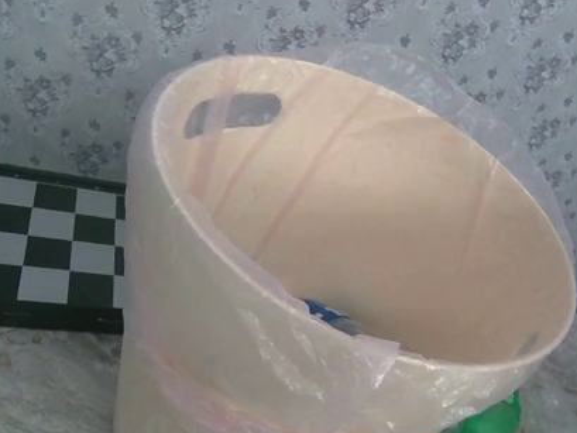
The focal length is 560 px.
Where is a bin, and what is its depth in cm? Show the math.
Pixel: (222, 429)
Edges: (129, 298), (576, 298)
Span in pixels = 576 − 129 = 447 px
Real span ≈ 24.6 cm
Depth = focal length × real span / span in pixels = 560 × 24.6 / 447 = 30.8 cm
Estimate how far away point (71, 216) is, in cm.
55.8
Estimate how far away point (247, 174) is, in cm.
43.8
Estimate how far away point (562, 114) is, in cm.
68.4
